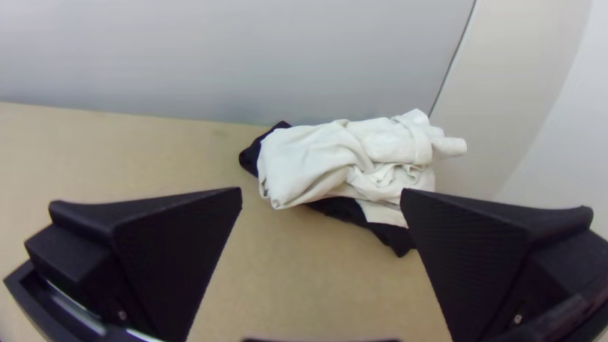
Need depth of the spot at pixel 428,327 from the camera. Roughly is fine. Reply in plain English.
Measured from the camera, the spot at pixel 428,327 is 28 cm away.
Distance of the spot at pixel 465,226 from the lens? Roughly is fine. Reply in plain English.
In camera coordinates, the spot at pixel 465,226 has a depth of 6 cm.
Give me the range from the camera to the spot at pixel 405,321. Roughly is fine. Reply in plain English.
Measured from the camera, the spot at pixel 405,321 is 28 cm away.
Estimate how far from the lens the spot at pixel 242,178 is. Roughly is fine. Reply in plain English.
From where the picture was taken, the spot at pixel 242,178 is about 43 cm away.
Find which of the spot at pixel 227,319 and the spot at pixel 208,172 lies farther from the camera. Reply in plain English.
Comparing how far the spot at pixel 227,319 and the spot at pixel 208,172 are from the camera, the farther is the spot at pixel 208,172.
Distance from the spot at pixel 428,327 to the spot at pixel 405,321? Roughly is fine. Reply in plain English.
The distance of the spot at pixel 405,321 from the spot at pixel 428,327 is about 4 cm.
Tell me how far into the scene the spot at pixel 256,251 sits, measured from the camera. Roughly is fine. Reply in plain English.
The z-distance from the camera to the spot at pixel 256,251 is 33 cm.
